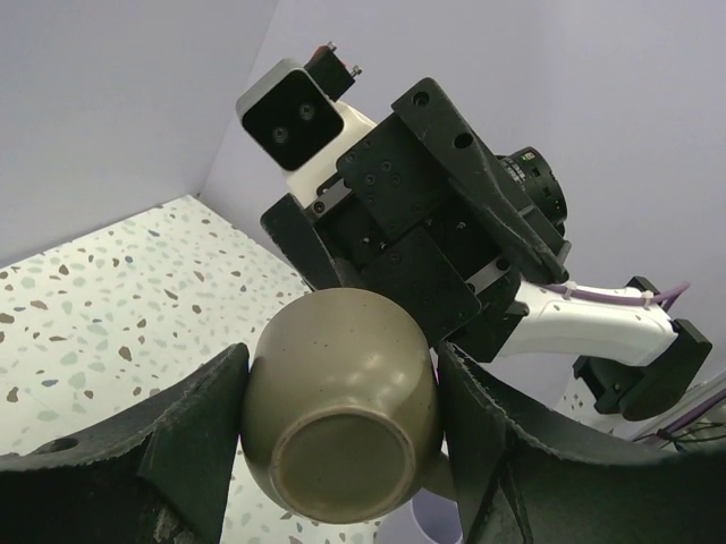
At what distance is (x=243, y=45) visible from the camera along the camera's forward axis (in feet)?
2.51

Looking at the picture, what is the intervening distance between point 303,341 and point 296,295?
758mm

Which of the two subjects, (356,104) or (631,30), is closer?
(631,30)

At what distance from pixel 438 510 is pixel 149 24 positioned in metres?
0.71

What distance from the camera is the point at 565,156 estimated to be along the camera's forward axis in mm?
722

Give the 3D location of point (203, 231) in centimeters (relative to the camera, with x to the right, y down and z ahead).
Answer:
(-32.4, -8.5, 85.7)

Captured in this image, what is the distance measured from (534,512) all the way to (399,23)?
796 millimetres

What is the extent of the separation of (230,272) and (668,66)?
77.2 cm

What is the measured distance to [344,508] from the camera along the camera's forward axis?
12.1 centimetres

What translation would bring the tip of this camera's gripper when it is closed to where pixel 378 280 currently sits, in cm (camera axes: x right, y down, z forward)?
(1.2, -2.2, 6.0)

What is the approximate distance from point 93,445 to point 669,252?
0.86 meters

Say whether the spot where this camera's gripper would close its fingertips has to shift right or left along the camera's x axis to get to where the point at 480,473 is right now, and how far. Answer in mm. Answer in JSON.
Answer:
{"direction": "right", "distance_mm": 32}

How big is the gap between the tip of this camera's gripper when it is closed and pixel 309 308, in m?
0.02

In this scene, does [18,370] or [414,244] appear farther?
[18,370]

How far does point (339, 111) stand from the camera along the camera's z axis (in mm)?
228

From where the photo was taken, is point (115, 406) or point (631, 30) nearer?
point (115, 406)

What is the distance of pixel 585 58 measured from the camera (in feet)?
2.16

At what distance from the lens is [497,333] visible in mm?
327

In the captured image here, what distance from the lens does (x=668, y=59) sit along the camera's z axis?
62.9cm

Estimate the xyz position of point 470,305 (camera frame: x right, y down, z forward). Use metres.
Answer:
(0.046, 0.014, 0.204)

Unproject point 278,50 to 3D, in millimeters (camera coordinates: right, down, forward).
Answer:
(-168, -412, 802)

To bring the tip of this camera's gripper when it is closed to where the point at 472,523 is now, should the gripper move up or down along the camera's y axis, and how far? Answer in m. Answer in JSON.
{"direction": "down", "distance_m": 0.033}

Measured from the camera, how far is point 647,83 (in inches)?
25.52

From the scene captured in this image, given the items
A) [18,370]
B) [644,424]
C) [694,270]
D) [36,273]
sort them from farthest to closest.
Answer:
[644,424]
[694,270]
[36,273]
[18,370]

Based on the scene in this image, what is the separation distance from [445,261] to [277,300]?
0.66 metres

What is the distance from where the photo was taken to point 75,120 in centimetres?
54.4

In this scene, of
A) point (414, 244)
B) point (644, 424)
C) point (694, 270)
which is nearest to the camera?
point (414, 244)
